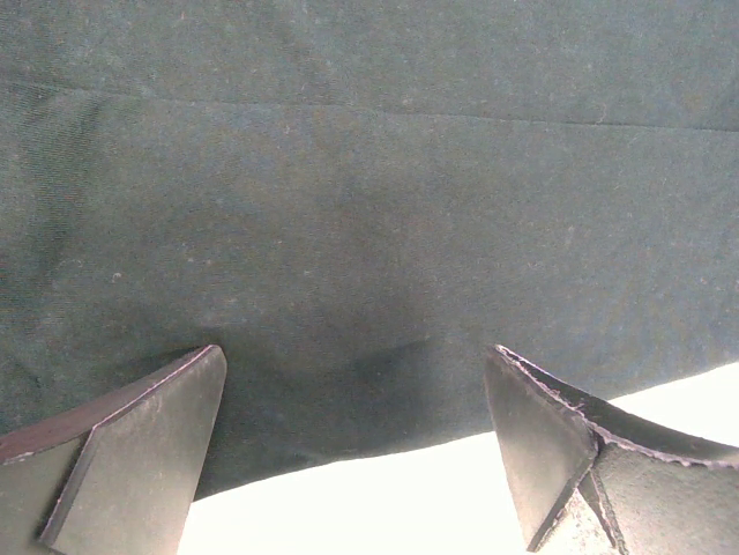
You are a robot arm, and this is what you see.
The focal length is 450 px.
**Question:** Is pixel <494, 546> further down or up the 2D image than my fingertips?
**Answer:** down

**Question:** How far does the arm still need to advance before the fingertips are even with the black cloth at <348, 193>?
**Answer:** 5.1 centimeters

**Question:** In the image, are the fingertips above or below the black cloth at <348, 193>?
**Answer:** below

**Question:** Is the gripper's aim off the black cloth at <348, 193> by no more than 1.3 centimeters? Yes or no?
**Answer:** no

